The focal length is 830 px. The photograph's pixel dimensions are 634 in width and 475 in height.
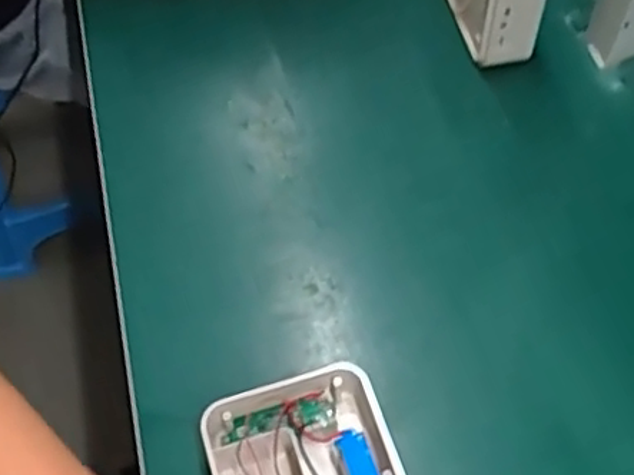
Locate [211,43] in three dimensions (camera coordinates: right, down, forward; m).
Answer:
(-0.098, -0.178, 0.754)

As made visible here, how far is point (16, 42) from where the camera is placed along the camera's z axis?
0.97m

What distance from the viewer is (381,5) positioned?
2.498ft

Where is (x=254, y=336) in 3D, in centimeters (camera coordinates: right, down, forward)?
(-4.3, 6.6, 55.2)

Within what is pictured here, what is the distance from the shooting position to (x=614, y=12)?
0.63m

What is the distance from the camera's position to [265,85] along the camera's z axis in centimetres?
75.2

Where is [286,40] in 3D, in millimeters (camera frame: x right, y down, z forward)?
(-28, -180, 753)

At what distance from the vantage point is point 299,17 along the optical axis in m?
0.75

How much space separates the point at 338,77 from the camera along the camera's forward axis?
0.74 meters

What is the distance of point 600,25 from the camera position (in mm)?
657

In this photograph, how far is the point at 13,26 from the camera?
957mm

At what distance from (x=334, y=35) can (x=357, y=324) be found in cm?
31.0

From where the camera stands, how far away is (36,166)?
1.43m
